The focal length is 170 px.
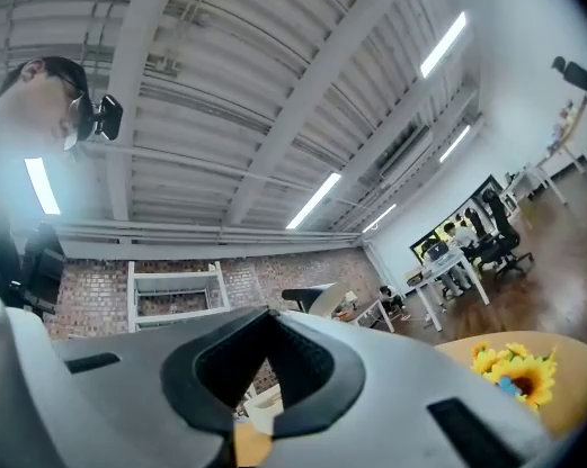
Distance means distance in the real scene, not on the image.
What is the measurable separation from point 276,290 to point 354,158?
3.060 metres

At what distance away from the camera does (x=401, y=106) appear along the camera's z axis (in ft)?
8.139

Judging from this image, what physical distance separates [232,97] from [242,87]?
16.8cm

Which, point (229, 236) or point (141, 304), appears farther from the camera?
point (229, 236)

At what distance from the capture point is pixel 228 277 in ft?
8.964

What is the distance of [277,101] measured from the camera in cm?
180.4

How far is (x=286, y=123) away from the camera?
1926 millimetres

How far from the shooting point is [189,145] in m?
1.745

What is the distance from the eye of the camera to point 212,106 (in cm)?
150.1

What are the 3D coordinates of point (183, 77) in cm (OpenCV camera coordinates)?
(-109.6, -164.4, 111.9)

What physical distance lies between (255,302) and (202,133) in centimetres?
267.9

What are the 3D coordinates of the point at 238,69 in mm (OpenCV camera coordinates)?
(-540, -1797, 1309)

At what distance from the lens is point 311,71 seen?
1510 millimetres

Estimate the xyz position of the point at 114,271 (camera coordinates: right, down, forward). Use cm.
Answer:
(-246.8, 58.7, 159.6)

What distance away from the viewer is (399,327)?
114.40 inches

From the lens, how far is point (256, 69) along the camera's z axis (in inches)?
54.41

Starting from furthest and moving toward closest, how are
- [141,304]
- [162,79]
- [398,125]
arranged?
[398,125]
[141,304]
[162,79]

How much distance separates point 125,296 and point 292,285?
112.89 inches

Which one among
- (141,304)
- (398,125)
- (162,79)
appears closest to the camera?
(162,79)

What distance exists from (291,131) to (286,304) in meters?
2.871

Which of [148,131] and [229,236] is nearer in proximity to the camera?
[148,131]

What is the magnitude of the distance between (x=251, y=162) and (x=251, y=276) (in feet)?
6.525
